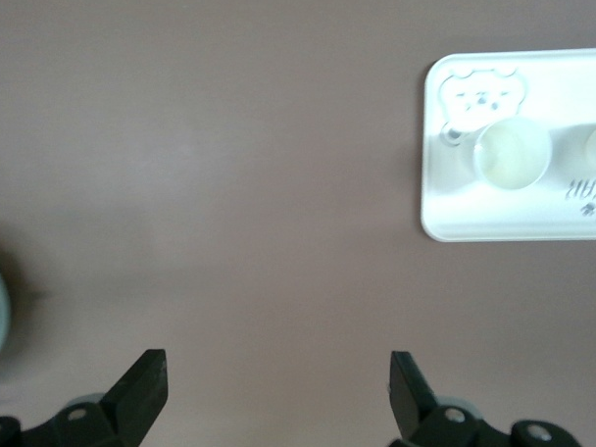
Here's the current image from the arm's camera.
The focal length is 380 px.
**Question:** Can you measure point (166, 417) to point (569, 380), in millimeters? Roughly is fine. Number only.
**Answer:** 573

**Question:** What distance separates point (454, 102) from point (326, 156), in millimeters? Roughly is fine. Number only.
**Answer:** 165

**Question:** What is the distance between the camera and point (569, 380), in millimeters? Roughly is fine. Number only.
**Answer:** 508

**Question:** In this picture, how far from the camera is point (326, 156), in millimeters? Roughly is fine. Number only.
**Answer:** 478

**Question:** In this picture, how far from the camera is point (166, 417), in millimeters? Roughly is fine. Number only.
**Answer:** 558

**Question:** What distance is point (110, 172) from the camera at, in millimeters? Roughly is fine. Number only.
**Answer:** 500

